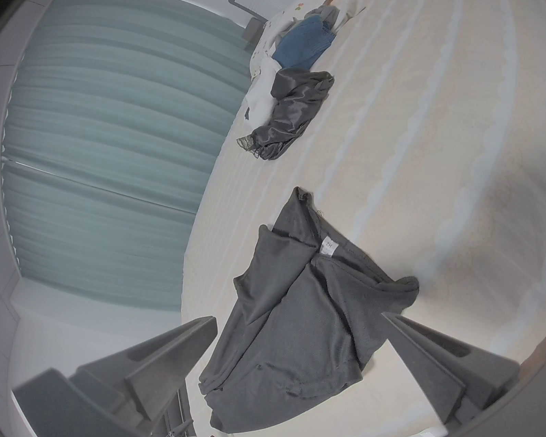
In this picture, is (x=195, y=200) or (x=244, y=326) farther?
(x=195, y=200)

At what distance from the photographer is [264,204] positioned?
354 mm

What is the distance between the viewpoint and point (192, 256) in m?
1.073

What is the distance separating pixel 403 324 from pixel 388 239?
0.087 metres

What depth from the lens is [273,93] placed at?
29.9cm

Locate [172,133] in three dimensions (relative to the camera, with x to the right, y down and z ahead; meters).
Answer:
(-0.880, -0.734, 1.366)

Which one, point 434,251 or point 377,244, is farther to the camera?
point 377,244

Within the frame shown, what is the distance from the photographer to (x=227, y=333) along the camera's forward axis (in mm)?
341

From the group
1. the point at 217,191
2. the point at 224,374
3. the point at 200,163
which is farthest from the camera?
the point at 200,163

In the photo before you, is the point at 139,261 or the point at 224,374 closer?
the point at 224,374

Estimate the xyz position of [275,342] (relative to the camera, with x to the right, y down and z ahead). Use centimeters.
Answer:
(0.1, 16.1, 20.1)

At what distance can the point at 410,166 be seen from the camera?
0.128 meters

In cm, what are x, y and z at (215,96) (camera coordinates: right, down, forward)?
(-51.3, -105.2, 134.7)

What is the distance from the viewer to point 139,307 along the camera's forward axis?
196.2 cm

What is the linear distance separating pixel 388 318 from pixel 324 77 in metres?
0.364

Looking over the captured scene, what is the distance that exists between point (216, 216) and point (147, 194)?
129.1cm

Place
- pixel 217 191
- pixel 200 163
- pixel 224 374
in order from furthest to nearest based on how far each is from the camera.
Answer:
pixel 200 163 > pixel 217 191 > pixel 224 374

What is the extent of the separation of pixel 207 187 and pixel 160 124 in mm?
773

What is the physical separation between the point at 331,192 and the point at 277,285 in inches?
5.50

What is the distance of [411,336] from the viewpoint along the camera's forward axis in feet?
0.170

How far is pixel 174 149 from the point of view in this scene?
4.702 feet

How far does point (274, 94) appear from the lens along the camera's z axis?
0.976ft

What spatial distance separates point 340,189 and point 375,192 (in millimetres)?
47
